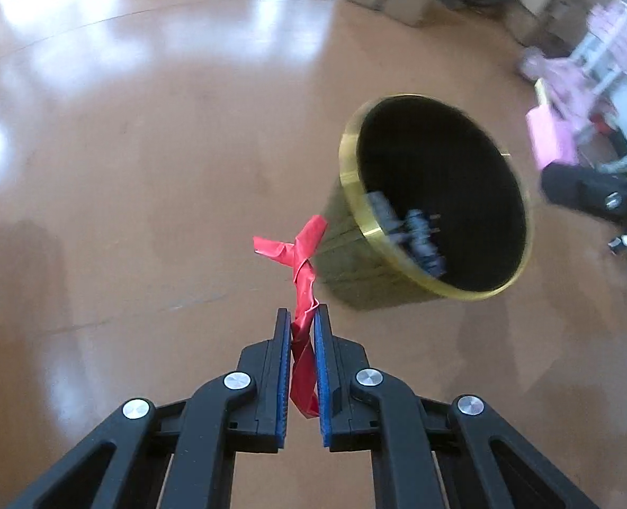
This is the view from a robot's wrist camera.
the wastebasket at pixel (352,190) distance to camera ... 27 cm.
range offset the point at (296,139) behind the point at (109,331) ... 18 cm.
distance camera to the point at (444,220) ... 46 cm.
